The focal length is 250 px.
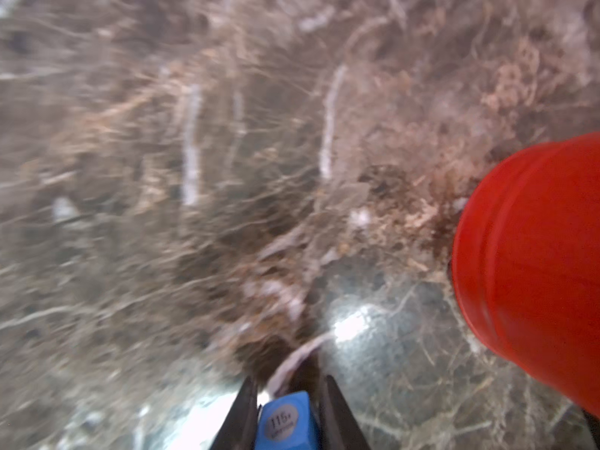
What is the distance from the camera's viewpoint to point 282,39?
9.6cm

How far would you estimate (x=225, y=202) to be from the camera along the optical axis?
0.318 ft

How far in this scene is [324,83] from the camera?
0.325ft

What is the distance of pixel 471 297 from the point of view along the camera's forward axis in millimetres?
103

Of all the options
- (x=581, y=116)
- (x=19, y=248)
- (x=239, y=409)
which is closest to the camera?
(x=239, y=409)

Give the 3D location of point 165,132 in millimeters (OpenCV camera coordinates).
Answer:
(-51, -32, 93)

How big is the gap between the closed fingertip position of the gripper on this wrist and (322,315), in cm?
2.3

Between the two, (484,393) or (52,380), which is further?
(484,393)

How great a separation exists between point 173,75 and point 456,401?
172mm

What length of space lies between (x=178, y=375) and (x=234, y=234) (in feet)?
0.188

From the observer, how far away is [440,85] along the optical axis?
105 millimetres

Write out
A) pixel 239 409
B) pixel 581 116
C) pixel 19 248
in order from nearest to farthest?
1. pixel 239 409
2. pixel 19 248
3. pixel 581 116

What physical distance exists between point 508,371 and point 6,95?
22.6 cm

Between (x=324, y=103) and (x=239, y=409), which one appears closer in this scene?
(x=239, y=409)

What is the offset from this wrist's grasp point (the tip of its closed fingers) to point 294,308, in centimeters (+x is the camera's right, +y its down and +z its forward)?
(0.2, -1.9, 0.8)

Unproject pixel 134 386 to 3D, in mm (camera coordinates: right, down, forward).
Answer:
(-66, 60, 97)

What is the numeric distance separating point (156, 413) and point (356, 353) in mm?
85

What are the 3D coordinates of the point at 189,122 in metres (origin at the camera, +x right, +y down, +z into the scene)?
(-0.042, -0.036, 0.094)

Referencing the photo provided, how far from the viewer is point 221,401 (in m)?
0.102

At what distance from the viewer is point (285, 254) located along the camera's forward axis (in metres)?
0.101

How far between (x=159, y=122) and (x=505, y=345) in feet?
0.488

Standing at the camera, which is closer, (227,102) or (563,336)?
(563,336)

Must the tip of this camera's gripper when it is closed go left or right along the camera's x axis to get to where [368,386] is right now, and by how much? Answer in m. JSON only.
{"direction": "right", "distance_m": 0.033}

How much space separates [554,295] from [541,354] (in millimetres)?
22

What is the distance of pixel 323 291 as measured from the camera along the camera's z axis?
0.104 metres

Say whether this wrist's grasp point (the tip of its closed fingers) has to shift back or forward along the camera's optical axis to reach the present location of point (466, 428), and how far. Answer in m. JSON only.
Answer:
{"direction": "forward", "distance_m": 0.022}

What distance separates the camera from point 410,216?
10.7cm
